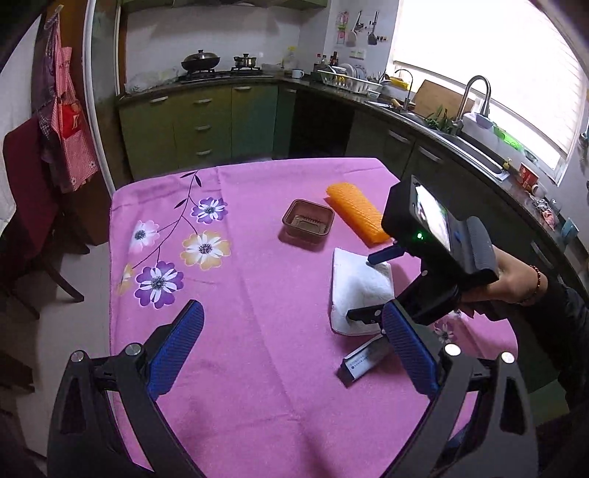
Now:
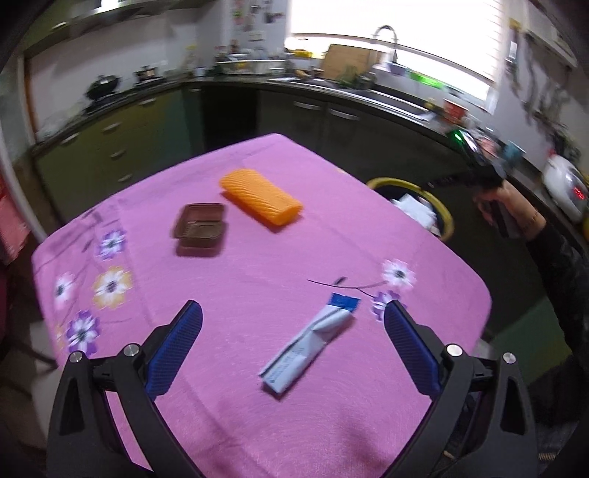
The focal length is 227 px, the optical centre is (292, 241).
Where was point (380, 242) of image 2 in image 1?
hidden
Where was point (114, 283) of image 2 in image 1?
[209, 246]
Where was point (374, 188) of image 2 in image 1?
hidden
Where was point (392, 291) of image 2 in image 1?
[449, 322]
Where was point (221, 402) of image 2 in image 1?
[295, 378]
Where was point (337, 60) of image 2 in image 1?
[429, 98]
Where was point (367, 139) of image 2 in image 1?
[446, 184]
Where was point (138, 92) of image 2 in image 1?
[234, 77]
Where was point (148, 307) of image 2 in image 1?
[244, 279]
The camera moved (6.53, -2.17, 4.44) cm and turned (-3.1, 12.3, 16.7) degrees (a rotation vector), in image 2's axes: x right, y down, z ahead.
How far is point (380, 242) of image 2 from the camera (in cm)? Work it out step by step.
In image 1: hidden, so can't triangulate
Depth ≈ 31.9 cm
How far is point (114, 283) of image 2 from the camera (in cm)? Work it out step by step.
In image 1: (209, 246)
Lens distortion: too large to triangulate
Depth ≈ 23.4 cm
